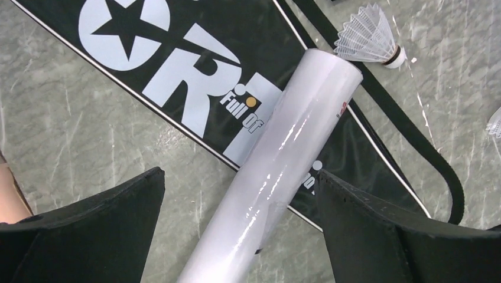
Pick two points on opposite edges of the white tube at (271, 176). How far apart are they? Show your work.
Physical size: about 6.1 cm
Opposite edges: (245, 162), (296, 191)
Apparent size = sqrt((296 - 245)^2 + (191 - 162)^2) = 59 px
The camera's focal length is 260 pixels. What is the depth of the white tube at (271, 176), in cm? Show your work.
Distance from the camera = focal length * physical size / apparent size = 260 * 6.1 / 59 = 26.9 cm
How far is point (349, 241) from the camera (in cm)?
9.8
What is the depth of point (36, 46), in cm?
29.3
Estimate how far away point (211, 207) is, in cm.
32.2
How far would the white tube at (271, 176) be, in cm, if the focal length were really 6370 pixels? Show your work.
Distance from the camera = focal length * physical size / apparent size = 6370 * 6.1 / 59 = 658.6 cm
